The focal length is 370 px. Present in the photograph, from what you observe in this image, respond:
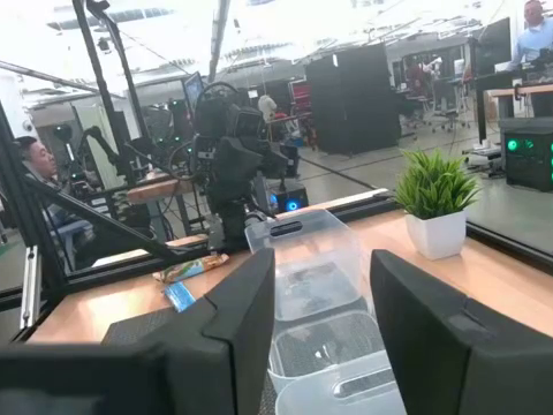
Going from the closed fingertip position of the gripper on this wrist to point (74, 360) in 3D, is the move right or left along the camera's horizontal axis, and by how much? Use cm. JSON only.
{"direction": "left", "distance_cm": 3.4}

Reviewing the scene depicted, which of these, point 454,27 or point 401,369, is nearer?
point 401,369

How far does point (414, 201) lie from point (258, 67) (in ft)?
14.14

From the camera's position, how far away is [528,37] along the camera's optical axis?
315.7cm

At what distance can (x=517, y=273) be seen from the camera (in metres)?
0.47

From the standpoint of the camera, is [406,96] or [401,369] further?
[406,96]

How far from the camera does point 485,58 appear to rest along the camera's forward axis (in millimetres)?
3614

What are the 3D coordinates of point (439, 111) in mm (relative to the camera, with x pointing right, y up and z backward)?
(2094, 1234, -4713)

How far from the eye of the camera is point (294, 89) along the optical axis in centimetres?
460.8

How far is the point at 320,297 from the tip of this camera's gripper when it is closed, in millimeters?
389

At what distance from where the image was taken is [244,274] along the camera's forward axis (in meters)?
0.09

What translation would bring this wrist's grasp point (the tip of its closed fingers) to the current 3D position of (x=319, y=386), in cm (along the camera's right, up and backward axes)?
(1.5, -10.5, -14.9)

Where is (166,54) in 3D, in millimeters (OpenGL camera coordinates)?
(-1175, 1638, -4064)

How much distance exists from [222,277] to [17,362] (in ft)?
2.09

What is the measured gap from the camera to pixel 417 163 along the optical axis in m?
0.54

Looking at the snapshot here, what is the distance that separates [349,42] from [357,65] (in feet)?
0.94

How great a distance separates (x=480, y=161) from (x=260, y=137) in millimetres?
3719

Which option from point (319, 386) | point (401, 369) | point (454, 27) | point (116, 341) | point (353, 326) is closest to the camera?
point (401, 369)

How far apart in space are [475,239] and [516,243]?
75 millimetres

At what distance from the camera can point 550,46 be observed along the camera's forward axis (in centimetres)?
312.6

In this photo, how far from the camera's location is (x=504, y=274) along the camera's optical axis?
474 millimetres

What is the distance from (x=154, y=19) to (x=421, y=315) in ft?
14.93

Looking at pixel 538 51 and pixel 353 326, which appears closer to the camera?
pixel 353 326

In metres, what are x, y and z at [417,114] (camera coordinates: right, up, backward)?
(1.810, 1.187, -4.720)

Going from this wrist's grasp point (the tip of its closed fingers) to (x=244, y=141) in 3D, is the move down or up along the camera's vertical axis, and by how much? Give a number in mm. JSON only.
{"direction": "up", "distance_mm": 130}

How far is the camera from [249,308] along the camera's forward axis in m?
0.07

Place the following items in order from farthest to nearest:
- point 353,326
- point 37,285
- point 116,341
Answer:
point 37,285, point 116,341, point 353,326
